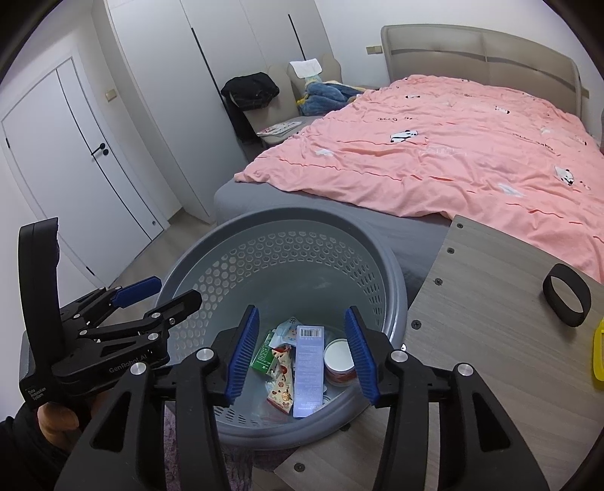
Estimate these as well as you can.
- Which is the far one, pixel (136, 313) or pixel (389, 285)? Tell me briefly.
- For pixel (136, 313) versus pixel (389, 285), the deeper object is pixel (136, 313).
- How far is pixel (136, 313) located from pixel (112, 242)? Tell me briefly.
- Taking depth into account, pixel (136, 313) and pixel (112, 242) are 0.800 m apart.
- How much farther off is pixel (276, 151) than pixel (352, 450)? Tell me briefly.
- With pixel (352, 450) set to zero depth, pixel (276, 151) sits at 0.681 m.
